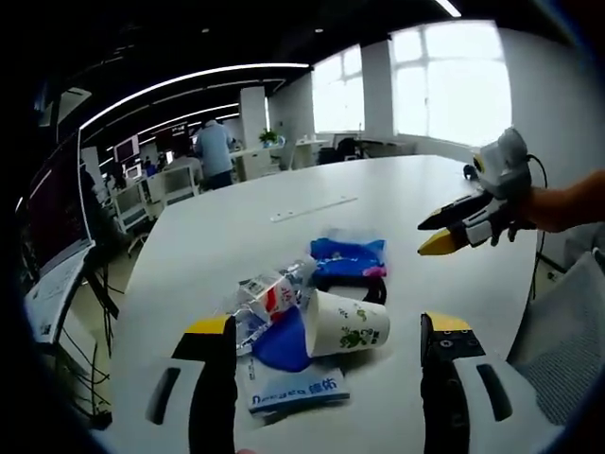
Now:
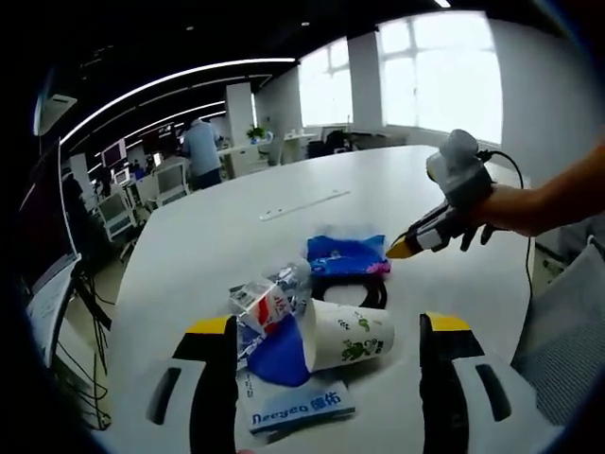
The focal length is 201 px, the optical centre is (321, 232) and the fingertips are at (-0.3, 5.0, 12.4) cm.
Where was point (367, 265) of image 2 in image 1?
[364, 268]
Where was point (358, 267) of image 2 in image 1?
[358, 268]
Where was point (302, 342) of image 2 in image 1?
[305, 332]
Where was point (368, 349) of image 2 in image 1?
[364, 338]
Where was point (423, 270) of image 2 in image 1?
[423, 273]
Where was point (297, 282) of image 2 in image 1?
[303, 277]
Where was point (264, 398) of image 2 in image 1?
[265, 381]
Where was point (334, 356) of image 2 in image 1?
[333, 342]
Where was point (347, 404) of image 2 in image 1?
[342, 389]
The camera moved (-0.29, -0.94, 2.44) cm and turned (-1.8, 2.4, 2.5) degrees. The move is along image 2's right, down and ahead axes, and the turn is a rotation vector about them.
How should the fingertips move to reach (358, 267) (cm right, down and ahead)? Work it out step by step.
Same point in image 1: (358, 268)
Lens distortion: small
Corrected for the turn = (358, 268) rotated by (1.8, -2.4, -2.5) degrees = (351, 260)
Disparity in x = 351 − 358 = -7 px, too small to triangulate
Depth by eye ≈ 29.0 cm
Right of the camera = (x − centre x) × depth / focal length = (358 − 321) × 29.0 / 201 = 5.3 cm
Down from the camera = (y − centre y) × depth / focal length = (267 − 232) × 29.0 / 201 = 5.0 cm
From the fingertips = (right, down, depth) − fingertips = (5.3, 5.0, 29.0) − (-0.3, 5.0, 12.4) = (5.6, 0.0, 16.6) cm
Between the fingers? no
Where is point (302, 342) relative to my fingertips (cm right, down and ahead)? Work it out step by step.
Same point in image 1: (305, 332)
Lens distortion: too large to triangulate
Depth by eye ≈ 20.4 cm
Right of the camera ≈ -2.2 cm
Down from the camera ≈ 12.5 cm
From the fingertips = (right, down, depth) − fingertips = (-2.2, 12.5, 20.4) − (-0.3, 5.0, 12.4) = (-1.9, 7.5, 8.0) cm
Between the fingers? no
